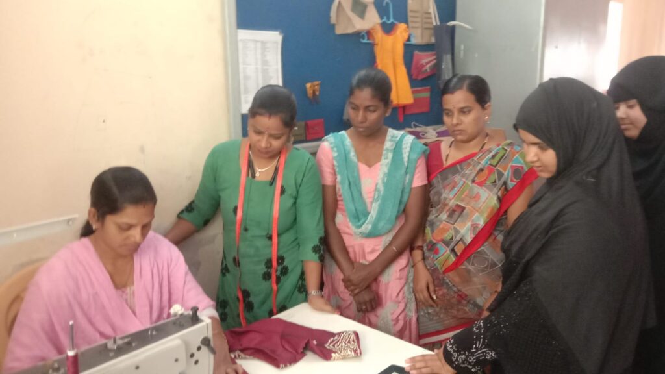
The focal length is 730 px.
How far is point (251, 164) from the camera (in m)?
2.36
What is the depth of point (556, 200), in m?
1.92
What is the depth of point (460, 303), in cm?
255.1
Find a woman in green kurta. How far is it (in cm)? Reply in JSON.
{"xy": [260, 215], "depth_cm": 233.8}
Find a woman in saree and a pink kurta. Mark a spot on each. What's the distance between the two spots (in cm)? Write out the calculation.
Woman in saree: pixel (465, 213), depth ≈ 248.7 cm
Pink kurta: pixel (366, 251), depth ≈ 254.9 cm
Gap in the image plane ≈ 36.0 cm
Depth gap = 254.9 − 248.7 = 6.2 cm
Total distance = √(gap in the image plane² + depth gap²) = √(36.0² + 6.2²) = 36.5 cm
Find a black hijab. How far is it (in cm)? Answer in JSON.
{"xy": [574, 245], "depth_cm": 185.3}
